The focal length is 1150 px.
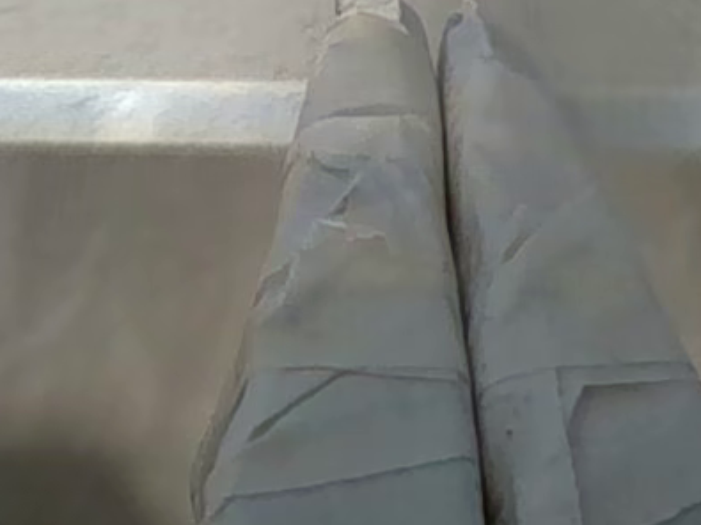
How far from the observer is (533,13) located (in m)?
0.38

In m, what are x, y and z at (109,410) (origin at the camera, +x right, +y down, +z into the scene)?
(-0.251, 0.151, 1.208)

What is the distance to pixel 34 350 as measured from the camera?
122.6cm

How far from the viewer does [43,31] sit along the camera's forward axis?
14.31 inches

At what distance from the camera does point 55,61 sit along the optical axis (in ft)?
1.18

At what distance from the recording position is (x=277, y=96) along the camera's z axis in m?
0.36

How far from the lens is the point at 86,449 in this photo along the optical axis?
119.6 cm

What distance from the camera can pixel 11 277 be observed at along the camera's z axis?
4.111 ft

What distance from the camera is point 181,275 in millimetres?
1250

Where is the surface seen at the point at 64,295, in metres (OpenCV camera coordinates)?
(-0.310, 0.033, 1.248)

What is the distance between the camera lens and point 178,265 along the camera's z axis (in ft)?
4.12
